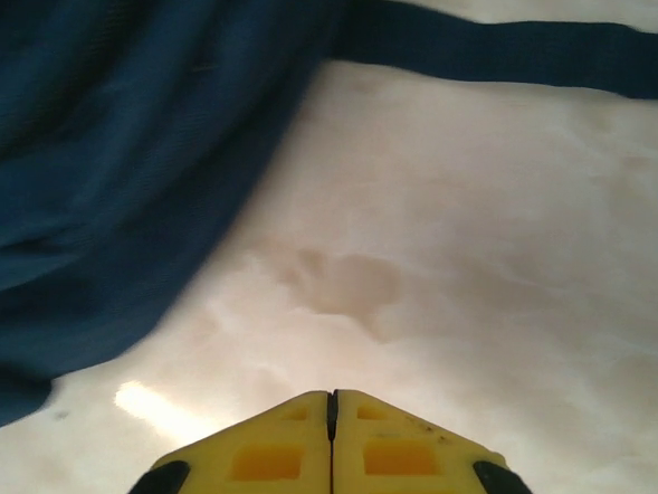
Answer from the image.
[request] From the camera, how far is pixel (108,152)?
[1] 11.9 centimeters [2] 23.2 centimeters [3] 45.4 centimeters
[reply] 1
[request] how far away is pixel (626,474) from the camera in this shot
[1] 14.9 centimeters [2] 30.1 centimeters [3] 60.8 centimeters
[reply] 1
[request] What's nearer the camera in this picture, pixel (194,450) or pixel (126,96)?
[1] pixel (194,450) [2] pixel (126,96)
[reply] 1
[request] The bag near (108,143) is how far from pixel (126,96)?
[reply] 1.4 centimeters
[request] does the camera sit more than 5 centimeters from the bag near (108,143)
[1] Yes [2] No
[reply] 1
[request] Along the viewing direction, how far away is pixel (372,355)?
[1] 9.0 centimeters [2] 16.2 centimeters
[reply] 2
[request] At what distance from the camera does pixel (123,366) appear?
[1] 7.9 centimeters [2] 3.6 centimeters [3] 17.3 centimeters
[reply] 3
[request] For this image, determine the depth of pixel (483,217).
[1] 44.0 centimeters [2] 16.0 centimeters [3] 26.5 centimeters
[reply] 2
